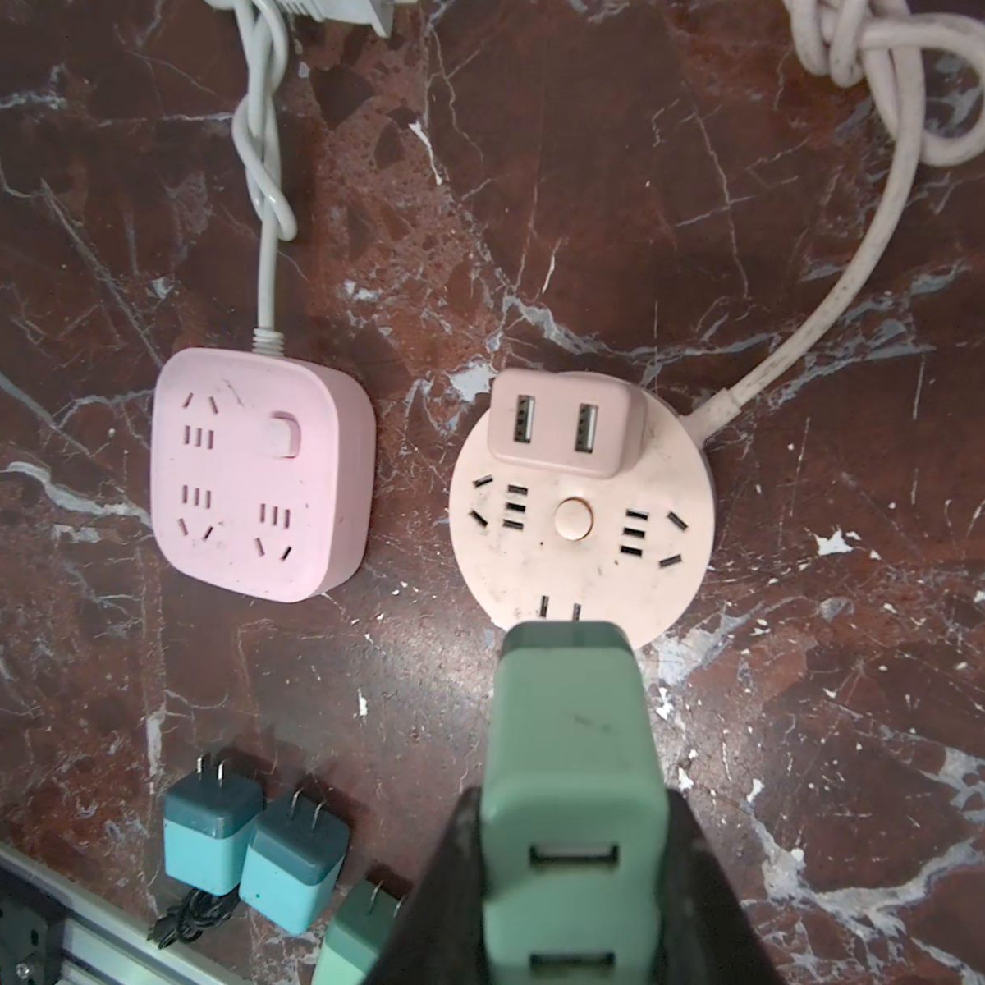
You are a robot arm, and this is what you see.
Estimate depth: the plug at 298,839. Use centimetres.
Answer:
26.6 centimetres or so.
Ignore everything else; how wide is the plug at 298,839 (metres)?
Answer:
Somewhere near 0.043 metres.
